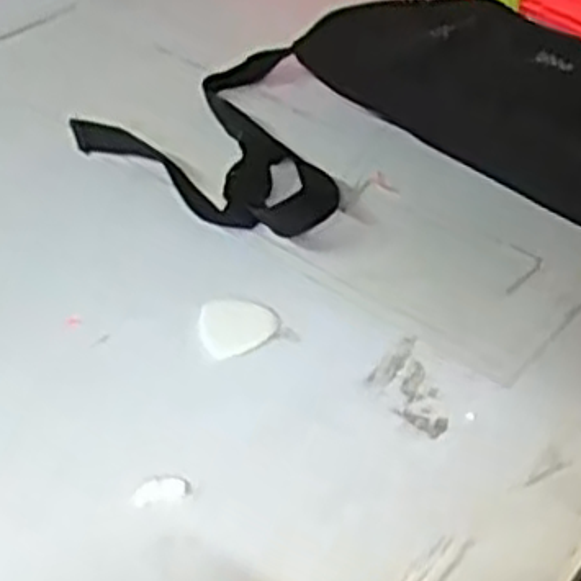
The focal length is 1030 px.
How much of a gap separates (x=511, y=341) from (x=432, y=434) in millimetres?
75

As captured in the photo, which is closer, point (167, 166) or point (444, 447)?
point (444, 447)

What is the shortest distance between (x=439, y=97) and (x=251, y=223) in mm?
136

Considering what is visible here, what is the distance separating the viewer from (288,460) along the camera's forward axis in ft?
1.597

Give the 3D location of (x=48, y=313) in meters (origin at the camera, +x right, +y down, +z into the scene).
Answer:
(-0.132, 0.012, 0.577)

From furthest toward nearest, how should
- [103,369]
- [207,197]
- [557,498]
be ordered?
[207,197] → [103,369] → [557,498]

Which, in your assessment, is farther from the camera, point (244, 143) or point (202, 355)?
point (244, 143)

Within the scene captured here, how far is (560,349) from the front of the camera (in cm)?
53.8

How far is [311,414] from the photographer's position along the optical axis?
511 millimetres

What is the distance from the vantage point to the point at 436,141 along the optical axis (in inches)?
26.04

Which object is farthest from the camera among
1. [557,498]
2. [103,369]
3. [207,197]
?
[207,197]

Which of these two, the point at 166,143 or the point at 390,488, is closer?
the point at 390,488

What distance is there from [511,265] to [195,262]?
0.180 meters

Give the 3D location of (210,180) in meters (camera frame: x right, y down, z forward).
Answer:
(-0.049, -0.068, 0.638)

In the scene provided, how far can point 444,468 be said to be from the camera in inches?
18.96

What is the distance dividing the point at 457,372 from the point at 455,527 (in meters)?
0.095

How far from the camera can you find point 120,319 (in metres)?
0.560

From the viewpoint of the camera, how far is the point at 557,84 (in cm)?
56.9

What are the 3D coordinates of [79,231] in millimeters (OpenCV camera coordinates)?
(-127, -36, 630)

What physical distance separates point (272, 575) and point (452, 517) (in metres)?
0.084

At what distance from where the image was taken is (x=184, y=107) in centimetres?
71.0

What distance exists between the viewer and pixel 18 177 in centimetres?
66.7

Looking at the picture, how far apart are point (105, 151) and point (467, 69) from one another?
0.237 meters
